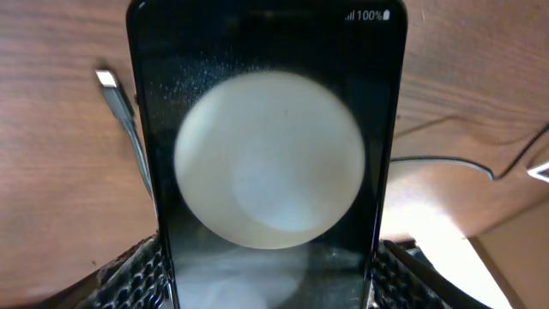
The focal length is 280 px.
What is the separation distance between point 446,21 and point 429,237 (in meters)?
0.57

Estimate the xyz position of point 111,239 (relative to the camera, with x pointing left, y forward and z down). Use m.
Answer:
(0.146, 0.247, 0.076)

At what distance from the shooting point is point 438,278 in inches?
2.63

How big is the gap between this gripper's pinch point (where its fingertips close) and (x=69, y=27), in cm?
12.0

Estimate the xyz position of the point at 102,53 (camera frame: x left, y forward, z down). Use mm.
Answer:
(77, 123, -45)

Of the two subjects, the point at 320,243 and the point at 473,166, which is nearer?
the point at 320,243

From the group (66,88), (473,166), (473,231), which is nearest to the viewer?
(66,88)

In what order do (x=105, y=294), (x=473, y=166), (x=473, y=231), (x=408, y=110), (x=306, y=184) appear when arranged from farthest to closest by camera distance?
(x=473, y=231)
(x=473, y=166)
(x=408, y=110)
(x=306, y=184)
(x=105, y=294)

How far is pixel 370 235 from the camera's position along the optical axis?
0.299 feet

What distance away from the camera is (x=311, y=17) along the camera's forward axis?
7.0 cm

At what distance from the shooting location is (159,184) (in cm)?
8.2

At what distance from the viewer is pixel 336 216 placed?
86 millimetres

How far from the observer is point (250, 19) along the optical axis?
69 mm

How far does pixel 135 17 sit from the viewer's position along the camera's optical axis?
0.213 ft

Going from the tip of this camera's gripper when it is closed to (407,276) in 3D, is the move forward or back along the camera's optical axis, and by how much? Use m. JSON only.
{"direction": "back", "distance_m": 0.021}

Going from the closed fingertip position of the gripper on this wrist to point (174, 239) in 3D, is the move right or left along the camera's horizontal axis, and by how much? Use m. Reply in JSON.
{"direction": "left", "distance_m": 0.031}

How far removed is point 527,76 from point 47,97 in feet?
1.10

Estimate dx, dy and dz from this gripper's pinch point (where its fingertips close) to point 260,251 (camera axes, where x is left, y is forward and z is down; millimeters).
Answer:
(4, -6, -3)

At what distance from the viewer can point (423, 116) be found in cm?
23.0

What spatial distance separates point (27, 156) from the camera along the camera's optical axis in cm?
15.5

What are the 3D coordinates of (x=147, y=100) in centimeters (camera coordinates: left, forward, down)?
(3.3, 7.3, -1.4)

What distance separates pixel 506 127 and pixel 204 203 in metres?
0.34

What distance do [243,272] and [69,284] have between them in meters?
0.31

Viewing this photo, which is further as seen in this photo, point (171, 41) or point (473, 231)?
point (473, 231)

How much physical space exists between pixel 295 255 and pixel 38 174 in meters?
0.17

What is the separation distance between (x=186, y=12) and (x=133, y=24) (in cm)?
1.3
